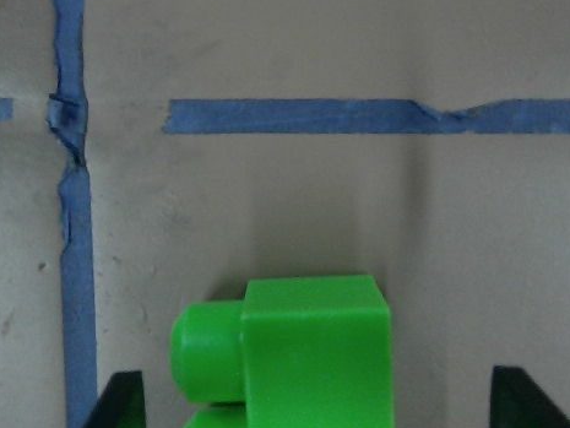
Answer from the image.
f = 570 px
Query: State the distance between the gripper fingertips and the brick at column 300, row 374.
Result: 0.8 in
